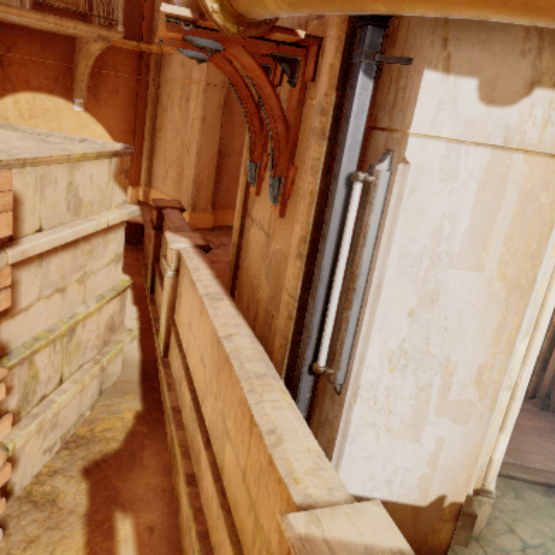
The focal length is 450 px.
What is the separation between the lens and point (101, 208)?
6.07 m

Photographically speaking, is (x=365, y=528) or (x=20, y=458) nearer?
(x=365, y=528)

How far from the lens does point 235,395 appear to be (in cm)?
381

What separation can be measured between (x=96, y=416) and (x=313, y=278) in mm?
5134

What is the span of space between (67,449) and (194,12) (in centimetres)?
584

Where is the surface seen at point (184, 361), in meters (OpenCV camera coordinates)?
(-1.18, 1.03, 5.76)

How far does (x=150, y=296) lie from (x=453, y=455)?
22.1ft

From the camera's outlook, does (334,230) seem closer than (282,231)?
Yes

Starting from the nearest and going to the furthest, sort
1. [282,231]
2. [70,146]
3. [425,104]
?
[425,104], [282,231], [70,146]

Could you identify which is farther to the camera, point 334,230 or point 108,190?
point 108,190

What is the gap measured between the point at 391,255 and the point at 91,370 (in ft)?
16.4

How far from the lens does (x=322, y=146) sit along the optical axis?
3209 millimetres

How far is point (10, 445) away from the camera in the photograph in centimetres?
496

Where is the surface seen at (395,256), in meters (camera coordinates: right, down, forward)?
(0.78, -0.15, 3.05)

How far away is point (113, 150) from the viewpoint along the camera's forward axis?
5.90 meters

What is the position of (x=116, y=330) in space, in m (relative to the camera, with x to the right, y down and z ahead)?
(-2.60, 0.82, 7.30)

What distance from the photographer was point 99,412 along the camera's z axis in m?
7.06

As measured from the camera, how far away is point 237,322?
4.42 metres

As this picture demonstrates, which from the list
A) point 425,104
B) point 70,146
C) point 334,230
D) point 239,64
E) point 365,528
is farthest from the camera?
point 70,146

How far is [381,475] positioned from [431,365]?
0.97 m

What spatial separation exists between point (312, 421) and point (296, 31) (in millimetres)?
3221

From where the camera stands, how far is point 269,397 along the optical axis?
337cm

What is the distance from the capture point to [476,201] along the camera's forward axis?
289 centimetres
